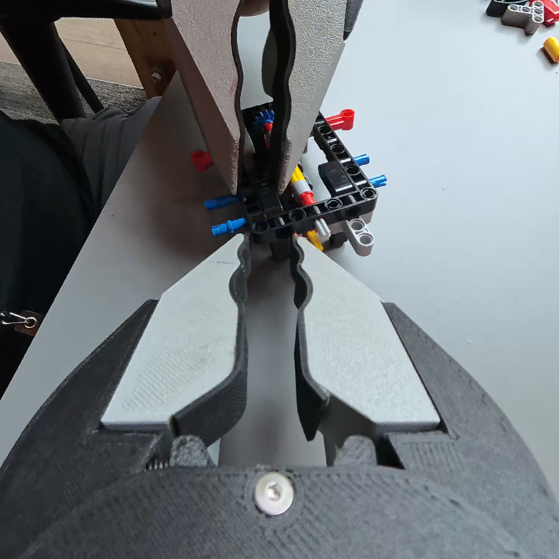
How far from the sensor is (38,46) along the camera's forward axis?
1.088 feet

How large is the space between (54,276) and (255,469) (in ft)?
0.79

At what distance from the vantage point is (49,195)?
0.795 ft

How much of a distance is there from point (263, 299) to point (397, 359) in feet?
0.31

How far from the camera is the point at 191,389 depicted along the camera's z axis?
7.0cm

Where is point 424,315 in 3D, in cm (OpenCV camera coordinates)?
(7.1, 1.7, 16.3)

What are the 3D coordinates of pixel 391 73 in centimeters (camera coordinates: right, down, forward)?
(7.5, -13.9, 21.7)

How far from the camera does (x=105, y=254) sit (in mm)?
172

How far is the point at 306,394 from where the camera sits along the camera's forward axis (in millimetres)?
75

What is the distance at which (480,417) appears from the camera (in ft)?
0.22

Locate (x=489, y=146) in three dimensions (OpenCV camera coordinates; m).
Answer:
(0.126, -0.080, 0.197)

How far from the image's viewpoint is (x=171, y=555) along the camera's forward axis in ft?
0.14

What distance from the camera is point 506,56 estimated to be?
0.22m

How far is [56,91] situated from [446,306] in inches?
18.84

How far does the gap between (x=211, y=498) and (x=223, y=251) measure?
82mm

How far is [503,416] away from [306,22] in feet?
0.45

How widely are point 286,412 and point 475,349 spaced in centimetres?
9.4

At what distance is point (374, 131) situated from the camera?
201 millimetres
